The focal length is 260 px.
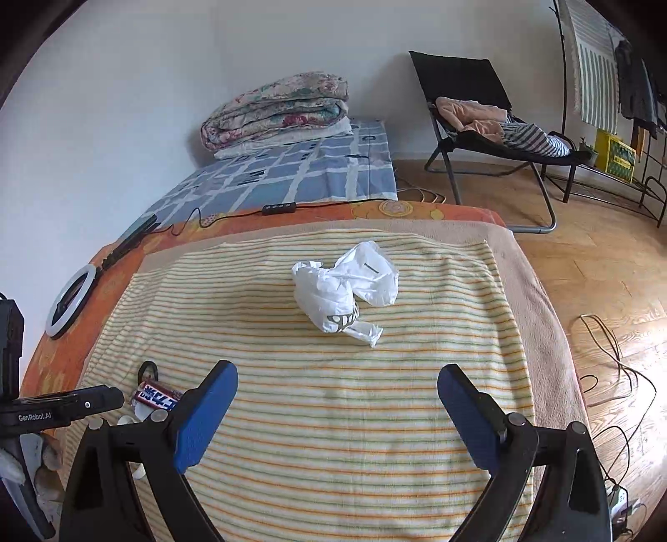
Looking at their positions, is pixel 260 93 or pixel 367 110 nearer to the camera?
pixel 260 93

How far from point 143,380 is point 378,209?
1.476 ft

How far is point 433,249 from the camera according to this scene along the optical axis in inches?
11.93

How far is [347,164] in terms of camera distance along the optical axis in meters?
0.679

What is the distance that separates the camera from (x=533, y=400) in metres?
0.166

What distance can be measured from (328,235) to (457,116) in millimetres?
1001

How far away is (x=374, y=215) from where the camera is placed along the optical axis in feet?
1.403

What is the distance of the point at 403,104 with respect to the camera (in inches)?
48.55

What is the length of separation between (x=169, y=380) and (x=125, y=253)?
50.9 cm

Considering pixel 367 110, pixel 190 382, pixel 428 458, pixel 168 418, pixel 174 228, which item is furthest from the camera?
pixel 367 110

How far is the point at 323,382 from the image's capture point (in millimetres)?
212

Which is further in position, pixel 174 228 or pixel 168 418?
pixel 174 228

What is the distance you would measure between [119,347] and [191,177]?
3.510 feet

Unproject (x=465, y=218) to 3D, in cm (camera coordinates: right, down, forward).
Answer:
(23.1, -12.7, 40.4)

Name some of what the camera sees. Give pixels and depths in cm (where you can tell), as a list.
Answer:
- towel (333, 417): 19.1 cm
- ring light (69, 302)
- black folding chair (460, 78)
- wrapper (156, 395): 19.9 cm

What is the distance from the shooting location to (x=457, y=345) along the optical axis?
0.218 meters

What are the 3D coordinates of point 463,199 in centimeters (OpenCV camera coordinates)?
(61.0, -42.9, 106.5)

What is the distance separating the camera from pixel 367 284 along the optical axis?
243mm
